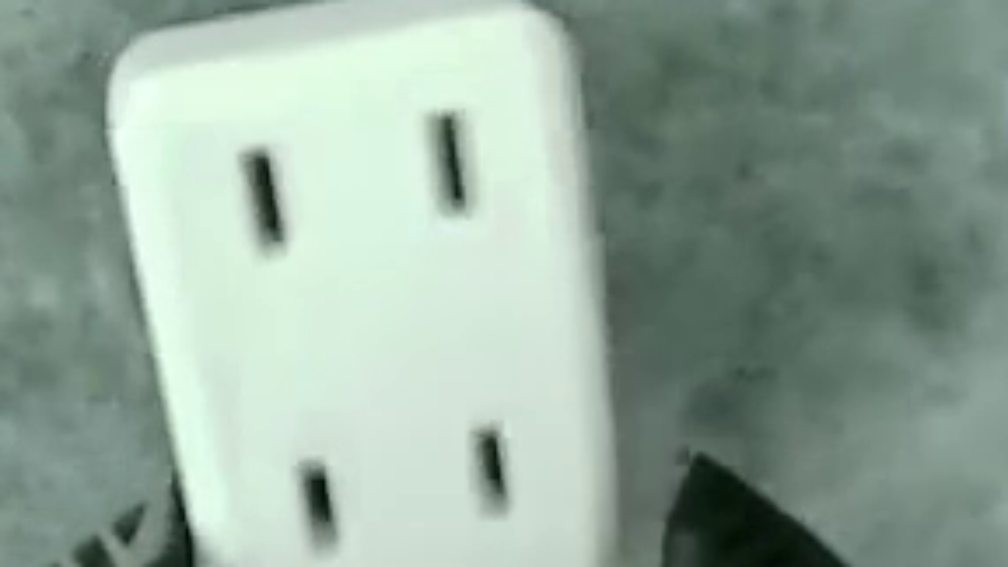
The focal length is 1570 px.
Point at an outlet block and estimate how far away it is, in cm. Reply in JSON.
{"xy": [348, 281], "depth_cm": 10.0}
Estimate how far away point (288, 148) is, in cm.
9.7
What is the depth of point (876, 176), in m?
0.12
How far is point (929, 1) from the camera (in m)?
0.12
